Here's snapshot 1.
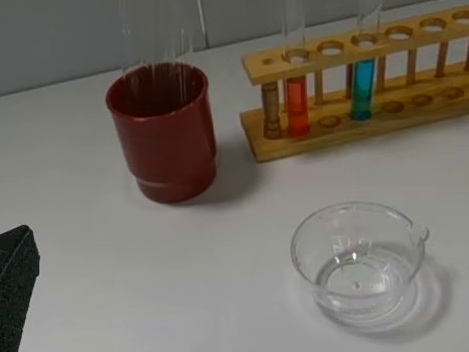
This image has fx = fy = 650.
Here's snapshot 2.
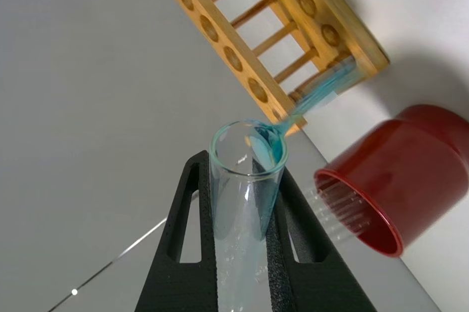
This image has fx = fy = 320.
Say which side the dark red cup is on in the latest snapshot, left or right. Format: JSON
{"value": "right"}

